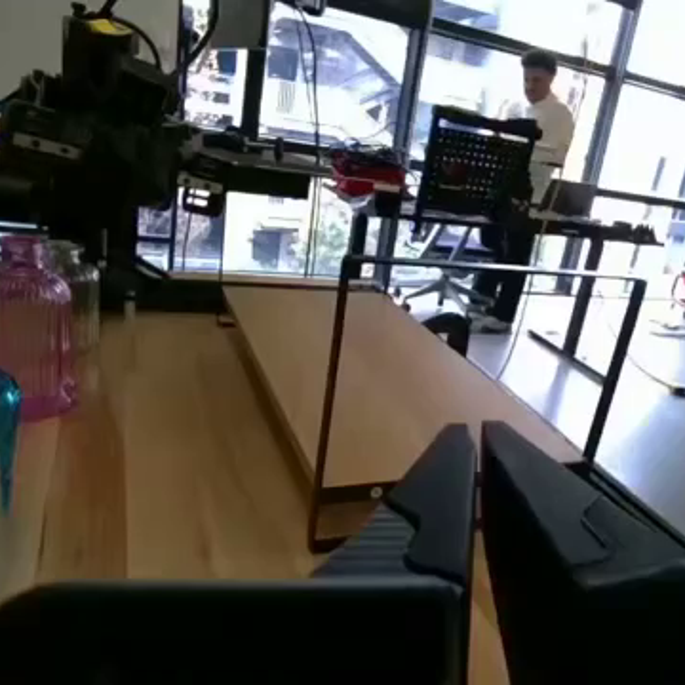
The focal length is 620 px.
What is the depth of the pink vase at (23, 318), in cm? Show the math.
Actual size ≈ 13.0 cm
Edge pixels: (21, 236), (27, 418)
Size in pixels = sqrt((27 - 21)^2 + (418 - 236)^2) = 182 px
Depth = focal length * actual size / size in pixels = 620 * 13.0 / 182 = 44.3 cm
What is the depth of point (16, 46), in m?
2.544
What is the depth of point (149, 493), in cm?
39.5
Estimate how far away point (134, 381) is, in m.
0.537
